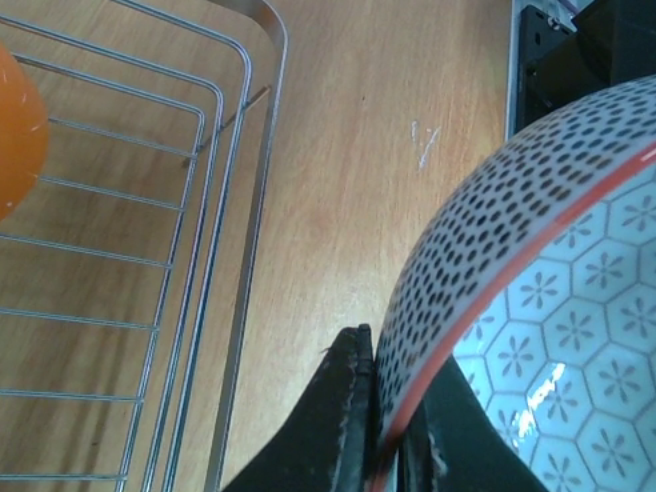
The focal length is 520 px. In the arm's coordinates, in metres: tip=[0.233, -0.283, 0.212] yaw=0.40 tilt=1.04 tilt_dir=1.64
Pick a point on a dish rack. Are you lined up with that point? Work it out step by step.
Dish rack: pixel (94, 292)
Going straight down, the gripper lands at: (186, 413)
Error right in the picture ≈ -0.054 m
Error up in the picture ≈ 0.051 m
Picture right, in the arm's axes = (cos(yaw), sin(yaw)) = (cos(0.40), sin(0.40)) = (0.921, 0.389)
Picture up, in the arm's axes = (-sin(yaw), cos(yaw)) = (-0.389, 0.921)
Move = error right × picture right + error up × picture up = -0.054 × (0.921, 0.389) + 0.051 × (-0.389, 0.921) = (-0.070, 0.026) m
Target = tip + move = (0.233, -0.283) + (-0.070, 0.026) = (0.163, -0.257) m
Length of the move = √((-0.070)² + 0.026²) = 0.075 m
Lined up (within 0.02 m)? 0.075 ≥ 0.02, so no
